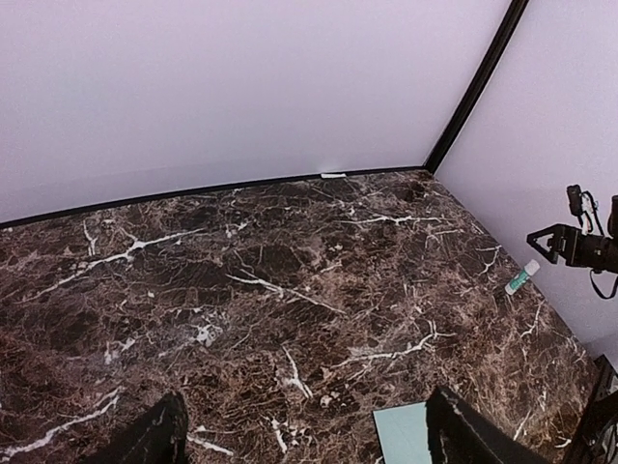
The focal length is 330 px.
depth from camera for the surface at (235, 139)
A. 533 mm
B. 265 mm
A
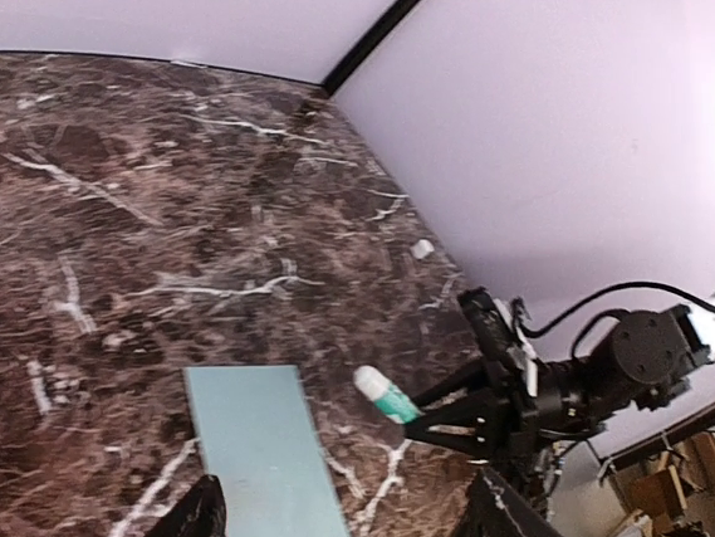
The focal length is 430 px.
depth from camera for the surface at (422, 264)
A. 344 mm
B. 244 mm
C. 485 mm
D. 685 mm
D
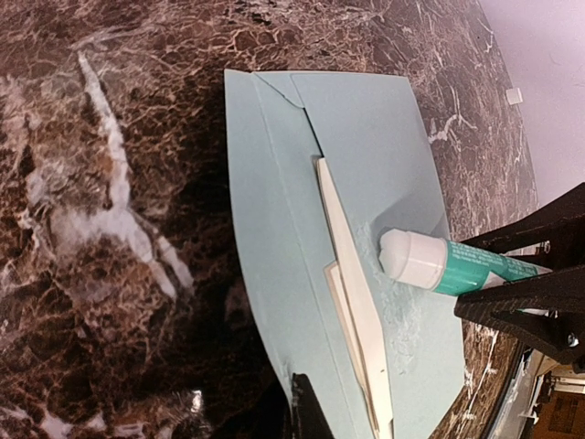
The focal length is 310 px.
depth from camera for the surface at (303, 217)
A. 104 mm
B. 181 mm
A
